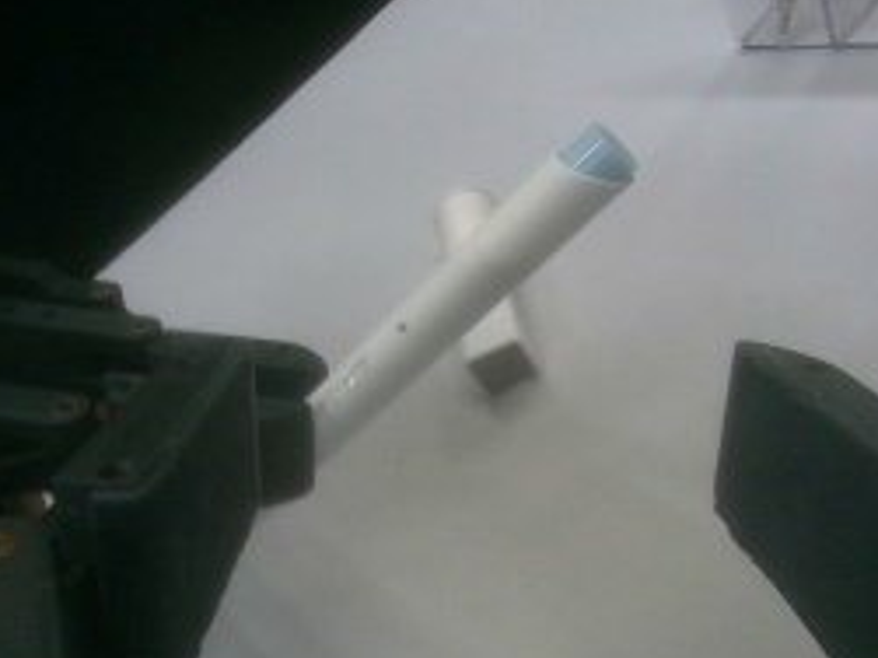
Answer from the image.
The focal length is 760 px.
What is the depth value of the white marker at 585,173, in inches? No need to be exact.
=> 5 inches
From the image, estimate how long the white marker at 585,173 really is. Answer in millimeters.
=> 80 millimeters
